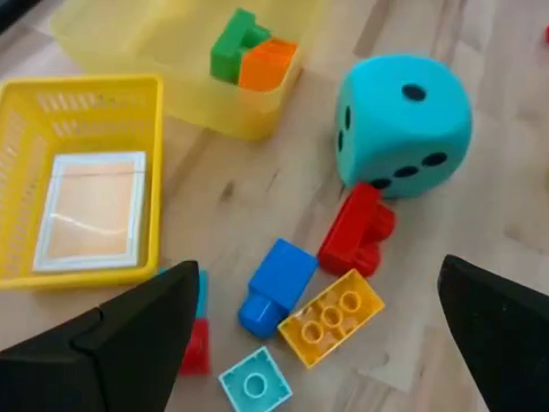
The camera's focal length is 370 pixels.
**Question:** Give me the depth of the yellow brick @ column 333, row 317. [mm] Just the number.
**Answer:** 238

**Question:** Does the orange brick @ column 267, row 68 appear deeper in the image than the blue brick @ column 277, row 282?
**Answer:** Yep.

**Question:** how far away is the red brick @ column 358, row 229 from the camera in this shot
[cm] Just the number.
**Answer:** 25.3

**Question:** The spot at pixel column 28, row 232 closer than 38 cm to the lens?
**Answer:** Yep.

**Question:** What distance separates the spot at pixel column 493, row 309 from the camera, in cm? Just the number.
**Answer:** 8.0

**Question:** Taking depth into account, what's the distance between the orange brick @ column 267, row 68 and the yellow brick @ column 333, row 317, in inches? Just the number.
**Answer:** 7.3

